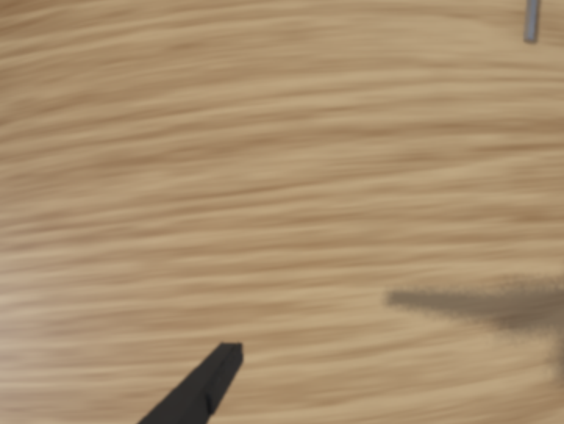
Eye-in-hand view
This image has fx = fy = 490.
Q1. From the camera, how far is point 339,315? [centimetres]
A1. about 16.6 centimetres

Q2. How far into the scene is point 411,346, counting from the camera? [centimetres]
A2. about 16.4 centimetres

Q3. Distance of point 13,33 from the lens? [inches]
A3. about 7.3 inches

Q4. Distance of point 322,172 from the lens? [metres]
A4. about 0.172 metres

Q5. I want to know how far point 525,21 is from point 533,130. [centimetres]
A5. about 4.9 centimetres

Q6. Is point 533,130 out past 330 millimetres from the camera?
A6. no

